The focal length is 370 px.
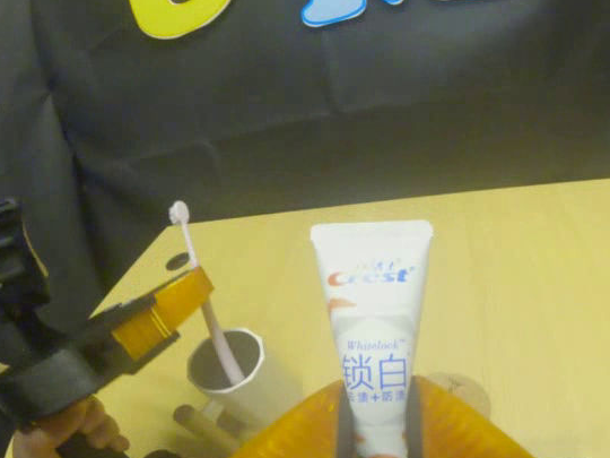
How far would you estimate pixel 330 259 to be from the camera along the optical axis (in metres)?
0.108

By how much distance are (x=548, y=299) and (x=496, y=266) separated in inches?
3.60

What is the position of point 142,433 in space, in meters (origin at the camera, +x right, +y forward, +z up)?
(-0.216, 0.349, -0.278)

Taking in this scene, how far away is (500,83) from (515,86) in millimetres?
24

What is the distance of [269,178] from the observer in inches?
29.20

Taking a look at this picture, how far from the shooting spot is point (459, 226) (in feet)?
1.679

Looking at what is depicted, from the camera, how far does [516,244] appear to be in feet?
1.402

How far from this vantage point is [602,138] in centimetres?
42.9

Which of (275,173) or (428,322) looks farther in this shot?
(275,173)

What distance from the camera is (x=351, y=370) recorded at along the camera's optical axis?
0.115 m

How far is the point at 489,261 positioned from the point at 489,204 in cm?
16.2

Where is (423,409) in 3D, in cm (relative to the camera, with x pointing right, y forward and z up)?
(3.8, 10.7, -7.2)

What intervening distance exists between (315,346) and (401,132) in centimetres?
41.6

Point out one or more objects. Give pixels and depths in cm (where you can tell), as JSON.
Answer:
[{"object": "toothbrush", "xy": [192, 260]}, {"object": "white toothpaste tube", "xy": [375, 313], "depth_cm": 10.8}, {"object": "white cup", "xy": [252, 383], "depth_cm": 25.2}, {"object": "round brown coaster", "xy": [463, 386], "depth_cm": 27.0}]

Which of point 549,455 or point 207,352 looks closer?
point 549,455

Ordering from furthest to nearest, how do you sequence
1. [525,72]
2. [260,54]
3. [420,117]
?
[260,54] > [420,117] > [525,72]

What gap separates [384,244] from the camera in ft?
0.340

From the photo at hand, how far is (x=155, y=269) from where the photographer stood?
2.258 feet
